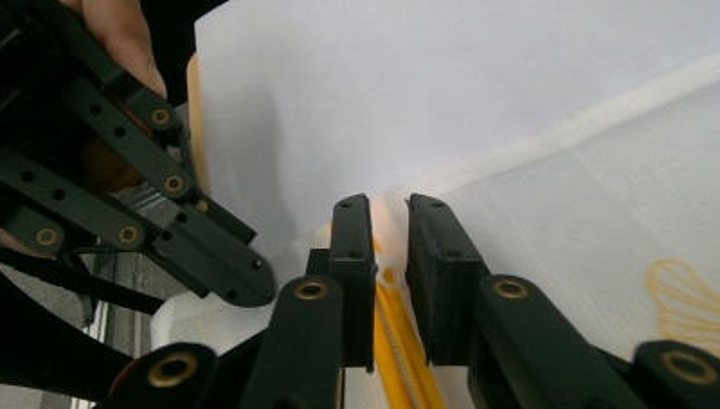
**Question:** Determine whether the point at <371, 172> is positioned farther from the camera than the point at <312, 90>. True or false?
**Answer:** false

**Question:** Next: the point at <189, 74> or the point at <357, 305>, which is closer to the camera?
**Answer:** point at <357, 305>

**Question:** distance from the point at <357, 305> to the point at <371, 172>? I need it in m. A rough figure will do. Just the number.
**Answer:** 0.09

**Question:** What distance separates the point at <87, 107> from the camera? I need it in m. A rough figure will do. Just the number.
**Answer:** 0.12

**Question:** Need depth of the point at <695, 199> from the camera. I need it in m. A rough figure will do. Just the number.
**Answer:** 0.10

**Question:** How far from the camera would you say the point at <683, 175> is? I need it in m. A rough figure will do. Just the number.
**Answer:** 0.11

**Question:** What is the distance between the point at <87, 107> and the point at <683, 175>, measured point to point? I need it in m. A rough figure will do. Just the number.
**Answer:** 0.17

